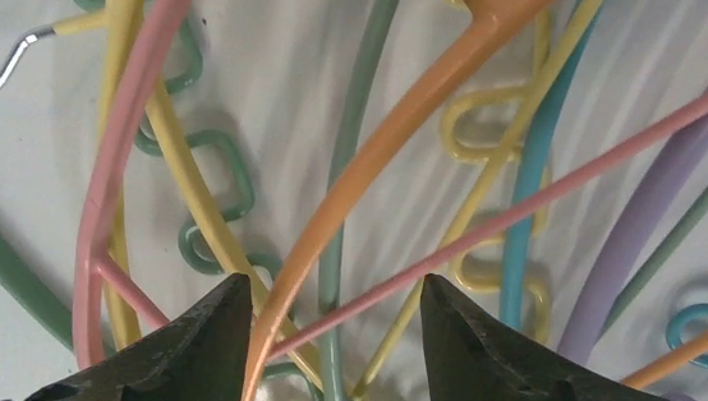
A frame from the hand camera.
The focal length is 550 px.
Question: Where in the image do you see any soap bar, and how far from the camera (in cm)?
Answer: I'd need a view that shows the soap bar, and this one doesn't.

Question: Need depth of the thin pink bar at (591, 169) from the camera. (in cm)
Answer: 17.9 cm.

